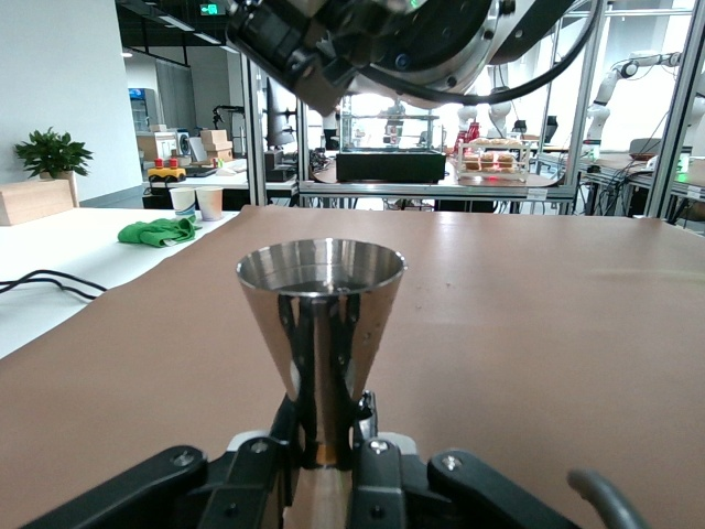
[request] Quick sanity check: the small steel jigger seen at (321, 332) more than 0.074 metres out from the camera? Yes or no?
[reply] Yes
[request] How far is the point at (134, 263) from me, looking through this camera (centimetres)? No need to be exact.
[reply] About 82 centimetres
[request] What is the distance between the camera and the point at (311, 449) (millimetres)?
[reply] About 137 millimetres
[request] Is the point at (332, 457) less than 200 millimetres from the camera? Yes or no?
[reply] Yes
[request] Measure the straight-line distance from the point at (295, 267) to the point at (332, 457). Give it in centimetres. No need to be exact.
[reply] About 6 centimetres
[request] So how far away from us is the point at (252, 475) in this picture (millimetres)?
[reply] About 104 millimetres
